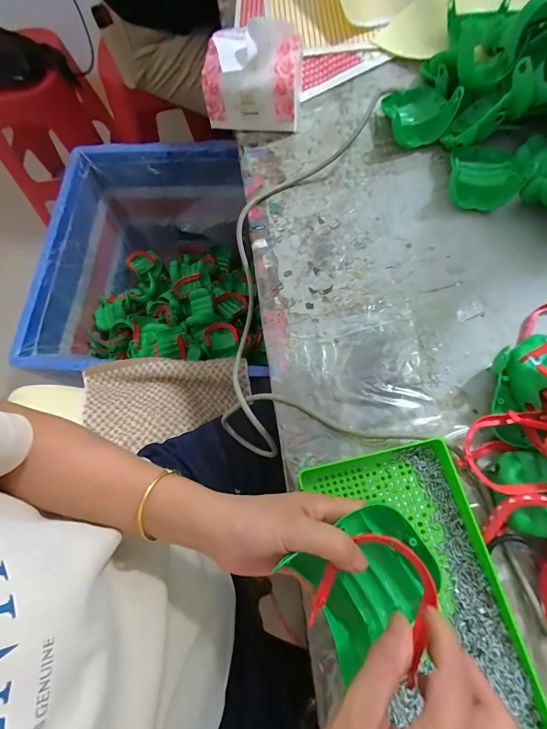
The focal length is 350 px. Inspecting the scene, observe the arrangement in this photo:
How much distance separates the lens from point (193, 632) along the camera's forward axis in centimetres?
32.2

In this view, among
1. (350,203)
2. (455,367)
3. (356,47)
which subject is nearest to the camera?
(455,367)

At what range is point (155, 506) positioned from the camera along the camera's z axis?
276mm

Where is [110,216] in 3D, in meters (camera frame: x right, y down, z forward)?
(-0.474, -0.431, 1.024)

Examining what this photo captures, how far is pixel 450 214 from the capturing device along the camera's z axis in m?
0.471

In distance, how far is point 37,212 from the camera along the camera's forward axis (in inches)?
55.04

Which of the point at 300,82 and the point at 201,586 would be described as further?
the point at 300,82

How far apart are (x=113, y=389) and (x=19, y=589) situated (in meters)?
0.578

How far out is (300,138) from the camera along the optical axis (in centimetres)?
51.6

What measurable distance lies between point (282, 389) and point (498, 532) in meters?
0.254

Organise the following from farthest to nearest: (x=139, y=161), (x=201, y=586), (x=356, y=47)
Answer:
(x=139, y=161) > (x=356, y=47) > (x=201, y=586)

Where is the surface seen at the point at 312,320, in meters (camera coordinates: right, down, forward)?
(0.048, -0.055, 0.440)

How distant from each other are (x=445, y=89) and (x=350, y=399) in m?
0.444

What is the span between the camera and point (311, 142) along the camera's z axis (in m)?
0.512

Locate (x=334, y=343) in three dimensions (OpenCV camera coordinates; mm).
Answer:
(73, -25, 426)

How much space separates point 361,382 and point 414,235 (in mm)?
213

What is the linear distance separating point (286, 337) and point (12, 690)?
0.353m

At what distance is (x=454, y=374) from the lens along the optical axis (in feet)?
1.329

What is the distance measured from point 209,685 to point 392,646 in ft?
0.785

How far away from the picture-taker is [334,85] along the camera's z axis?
533mm

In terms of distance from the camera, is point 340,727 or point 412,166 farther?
point 412,166

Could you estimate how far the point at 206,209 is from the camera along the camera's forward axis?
0.999 m

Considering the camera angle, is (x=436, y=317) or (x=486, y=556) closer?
(x=486, y=556)
